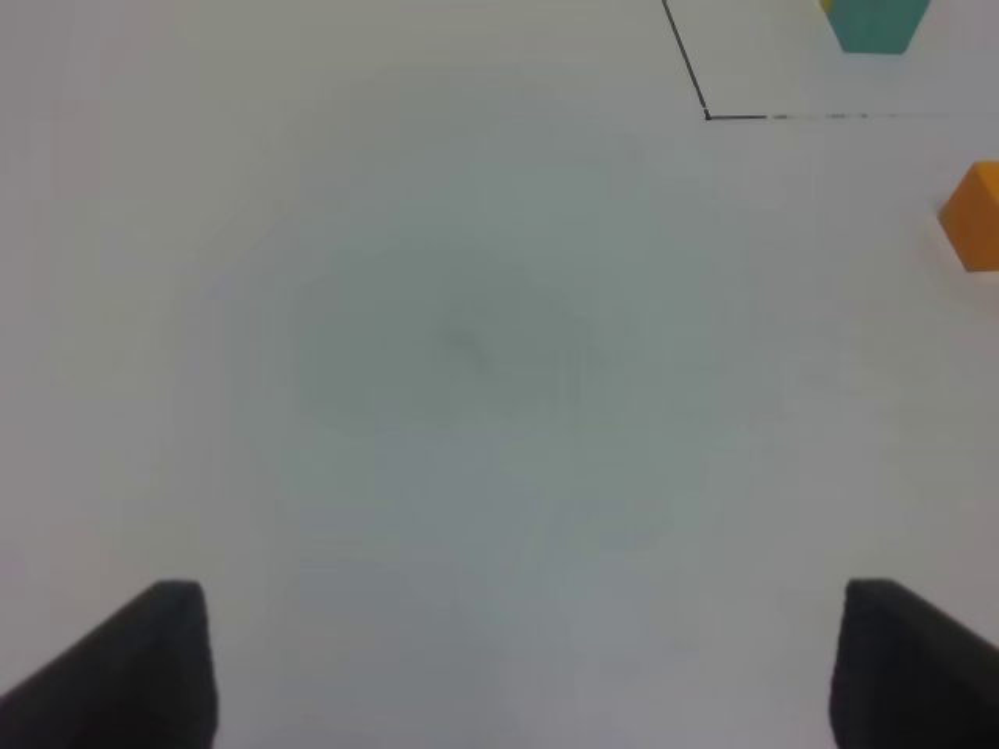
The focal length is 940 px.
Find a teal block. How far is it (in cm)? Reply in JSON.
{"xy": [876, 27], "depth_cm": 57.0}
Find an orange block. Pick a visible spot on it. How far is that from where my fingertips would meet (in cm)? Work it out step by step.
Where the fingertips would meet: pixel (534, 611), depth ~ 12.4 cm
Orange block: pixel (970, 217), depth ~ 48.3 cm
Forward = object depth - fingertip depth = 48.3 - 12.4 = 35.9 cm
Right of the fingertips ~ 23.0 cm
Down from the fingertips ~ -11.2 cm
Distance = sqrt(forward**2 + right**2 + down**2) = sqrt(35.9**2 + 23.0**2 + (-11.2)**2) = 44.1 cm
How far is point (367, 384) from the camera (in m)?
0.415
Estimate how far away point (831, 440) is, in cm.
42.1
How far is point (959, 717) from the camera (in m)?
0.094
